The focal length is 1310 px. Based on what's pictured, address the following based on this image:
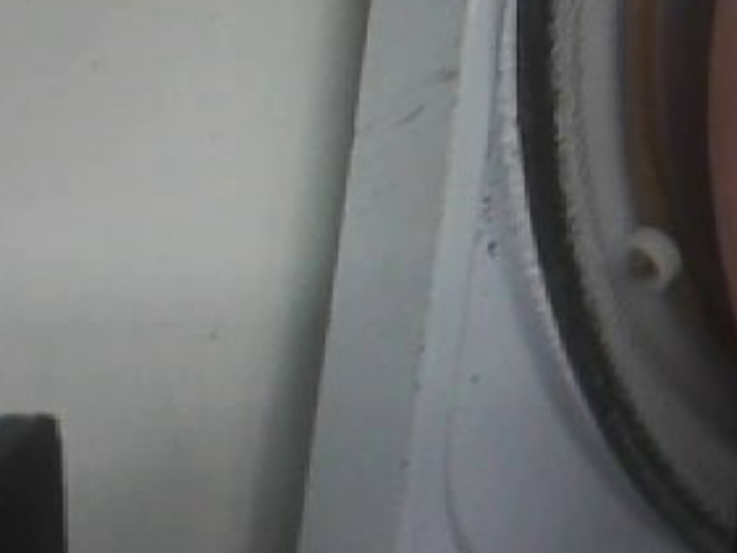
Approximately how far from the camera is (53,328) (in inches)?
9.23

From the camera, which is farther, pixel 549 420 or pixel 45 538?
pixel 549 420

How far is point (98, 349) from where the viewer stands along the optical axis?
0.787ft

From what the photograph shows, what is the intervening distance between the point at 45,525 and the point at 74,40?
5.22 inches

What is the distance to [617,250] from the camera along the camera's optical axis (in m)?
0.242

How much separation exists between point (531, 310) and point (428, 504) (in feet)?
0.126

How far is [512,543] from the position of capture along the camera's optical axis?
240 millimetres

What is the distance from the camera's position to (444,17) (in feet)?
0.720

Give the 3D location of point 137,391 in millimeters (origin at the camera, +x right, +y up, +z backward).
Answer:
(-43, -21, -246)

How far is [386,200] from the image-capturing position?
9.09 inches

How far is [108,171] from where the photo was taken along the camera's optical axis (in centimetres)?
23.6

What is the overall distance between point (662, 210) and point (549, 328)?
3.4 centimetres

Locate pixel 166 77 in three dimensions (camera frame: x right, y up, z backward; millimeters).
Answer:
(-37, 37, -240)

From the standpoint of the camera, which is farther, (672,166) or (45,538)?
(672,166)

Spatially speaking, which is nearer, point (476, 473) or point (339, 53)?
point (476, 473)

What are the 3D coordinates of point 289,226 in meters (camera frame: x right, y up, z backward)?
(-0.016, 0.010, -0.261)

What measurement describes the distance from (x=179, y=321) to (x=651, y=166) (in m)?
0.094

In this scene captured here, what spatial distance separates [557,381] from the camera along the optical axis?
0.793 ft

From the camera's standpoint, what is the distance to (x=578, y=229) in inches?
9.09

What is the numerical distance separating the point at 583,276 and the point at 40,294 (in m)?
0.095

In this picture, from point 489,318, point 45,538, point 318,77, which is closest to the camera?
point 45,538

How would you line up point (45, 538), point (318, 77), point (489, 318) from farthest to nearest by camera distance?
point (318, 77) > point (489, 318) > point (45, 538)

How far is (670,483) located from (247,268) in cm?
9.0
